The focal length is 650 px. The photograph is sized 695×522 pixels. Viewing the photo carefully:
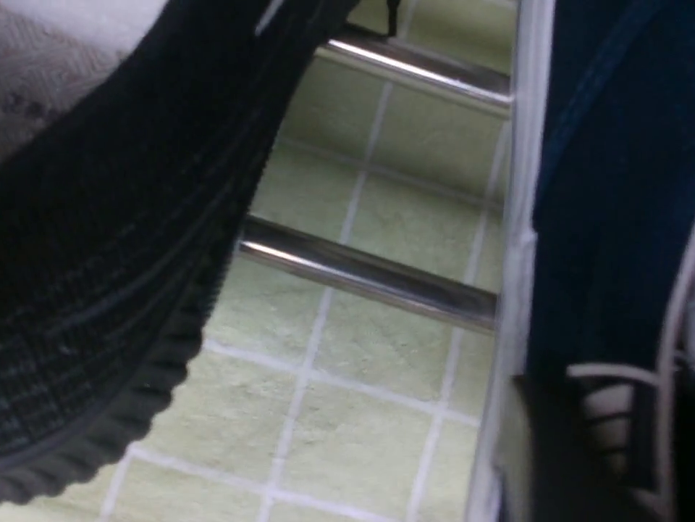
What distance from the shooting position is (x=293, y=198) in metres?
0.22

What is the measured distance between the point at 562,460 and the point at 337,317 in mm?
134

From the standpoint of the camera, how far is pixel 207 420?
0.20m

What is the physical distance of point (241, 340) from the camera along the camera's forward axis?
208 millimetres

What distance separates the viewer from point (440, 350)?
0.696 ft

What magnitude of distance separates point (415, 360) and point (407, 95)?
0.09 metres

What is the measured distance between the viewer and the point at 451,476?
204 millimetres

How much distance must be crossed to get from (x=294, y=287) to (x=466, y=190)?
0.221 feet

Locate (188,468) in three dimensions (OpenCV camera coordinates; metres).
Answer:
(-0.048, 0.063, 0.199)

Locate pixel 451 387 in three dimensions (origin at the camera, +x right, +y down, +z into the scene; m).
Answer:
(0.033, 0.040, 0.210)

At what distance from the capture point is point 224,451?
200 millimetres

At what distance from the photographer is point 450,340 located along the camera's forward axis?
8.39 inches

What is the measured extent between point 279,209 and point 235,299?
0.03 metres

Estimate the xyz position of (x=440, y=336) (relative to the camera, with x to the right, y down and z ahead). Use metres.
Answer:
(0.030, 0.025, 0.213)

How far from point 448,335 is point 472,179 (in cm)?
5.4

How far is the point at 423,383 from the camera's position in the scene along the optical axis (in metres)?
0.21

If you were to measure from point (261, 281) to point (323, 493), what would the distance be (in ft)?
0.22

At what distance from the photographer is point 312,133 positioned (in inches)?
8.81
